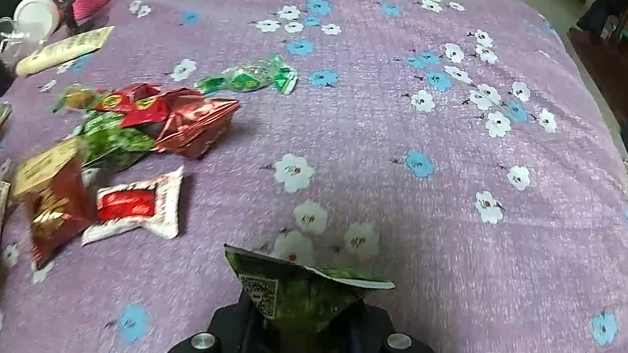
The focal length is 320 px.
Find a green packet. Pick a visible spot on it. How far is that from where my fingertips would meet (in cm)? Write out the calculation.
Where the fingertips would meet: at (303, 285), depth ~ 12.9 cm
Green packet: at (294, 295), depth ~ 8.9 cm
Forward = object depth - fingertip depth = 8.9 - 12.9 = -4.0 cm
Right of the fingertips ~ -0.3 cm
Down from the fingertips ~ -0.8 cm
Straight-line distance = sqrt(forward**2 + right**2 + down**2) = sqrt((-4.0)**2 + (-0.3)**2 + (-0.8)**2) = 4.1 cm
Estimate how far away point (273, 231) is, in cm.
16.0
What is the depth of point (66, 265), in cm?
15.1
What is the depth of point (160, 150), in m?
0.188
